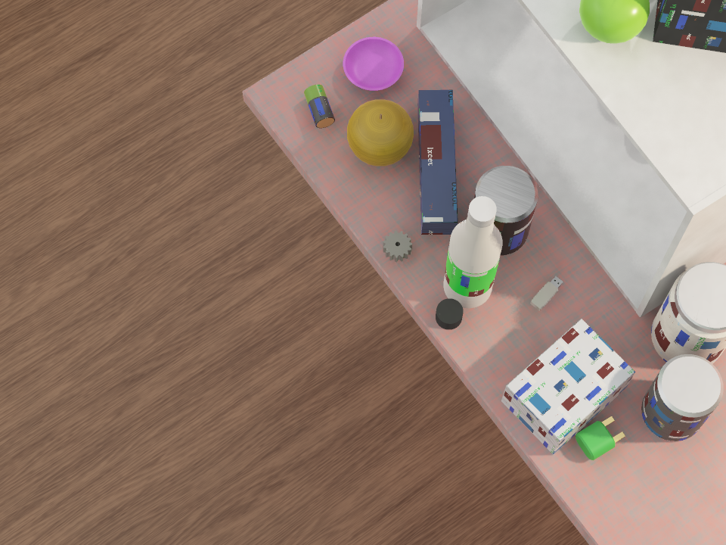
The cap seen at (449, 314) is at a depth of 1.80m.
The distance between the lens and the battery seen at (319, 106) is 1.90m.
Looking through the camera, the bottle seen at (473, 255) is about 1.69m away.
